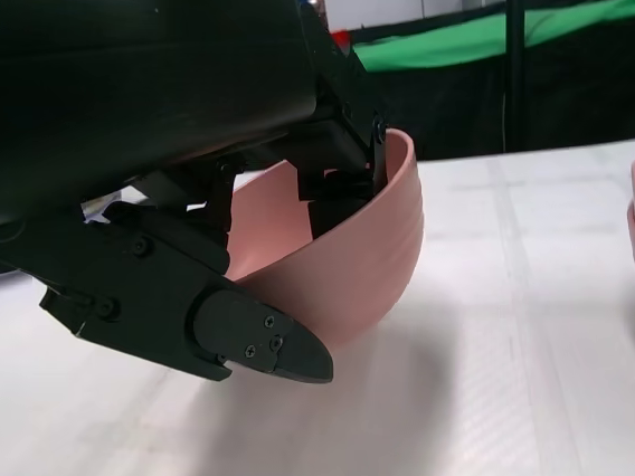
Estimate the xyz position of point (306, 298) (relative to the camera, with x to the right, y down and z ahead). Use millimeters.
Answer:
(-3, 18, 130)

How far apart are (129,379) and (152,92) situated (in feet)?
0.634

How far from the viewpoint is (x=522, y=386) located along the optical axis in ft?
0.564

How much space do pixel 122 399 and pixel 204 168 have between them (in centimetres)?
13.3

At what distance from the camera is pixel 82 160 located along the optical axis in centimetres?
6.4

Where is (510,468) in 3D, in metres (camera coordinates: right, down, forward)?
(0.063, 0.075, 0.143)

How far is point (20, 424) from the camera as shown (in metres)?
0.210

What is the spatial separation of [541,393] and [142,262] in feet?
0.501

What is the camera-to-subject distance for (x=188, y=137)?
0.244 ft

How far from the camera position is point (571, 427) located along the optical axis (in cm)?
15.1

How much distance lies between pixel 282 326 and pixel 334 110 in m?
0.060

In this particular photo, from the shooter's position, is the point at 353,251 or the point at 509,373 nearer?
the point at 353,251

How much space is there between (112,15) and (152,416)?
17.9 centimetres

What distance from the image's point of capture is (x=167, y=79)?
2.73 inches

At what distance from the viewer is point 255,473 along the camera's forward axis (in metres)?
0.161

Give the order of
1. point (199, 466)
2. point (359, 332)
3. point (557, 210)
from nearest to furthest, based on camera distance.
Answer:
point (359, 332)
point (199, 466)
point (557, 210)

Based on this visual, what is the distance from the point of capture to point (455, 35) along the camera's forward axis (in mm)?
718

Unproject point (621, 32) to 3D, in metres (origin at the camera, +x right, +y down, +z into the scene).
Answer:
(0.435, -0.295, 0.618)

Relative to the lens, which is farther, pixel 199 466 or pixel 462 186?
pixel 462 186

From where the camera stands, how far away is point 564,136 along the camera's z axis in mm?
651

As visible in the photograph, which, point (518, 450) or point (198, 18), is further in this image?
point (518, 450)

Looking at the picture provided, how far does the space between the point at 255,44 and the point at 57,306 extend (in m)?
0.061

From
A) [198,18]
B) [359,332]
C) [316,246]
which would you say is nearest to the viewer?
[198,18]
